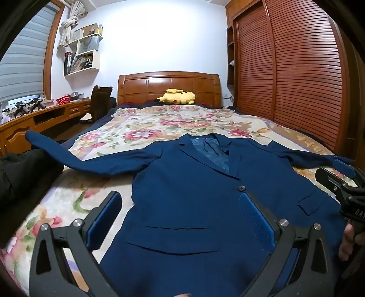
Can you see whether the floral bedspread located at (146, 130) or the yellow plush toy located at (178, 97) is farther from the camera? The yellow plush toy
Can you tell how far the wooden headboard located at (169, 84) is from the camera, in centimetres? 175 cm
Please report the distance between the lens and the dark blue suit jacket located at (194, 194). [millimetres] 270 mm
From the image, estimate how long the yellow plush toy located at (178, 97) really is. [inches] 16 in
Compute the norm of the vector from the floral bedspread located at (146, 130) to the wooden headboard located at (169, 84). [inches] 49 in
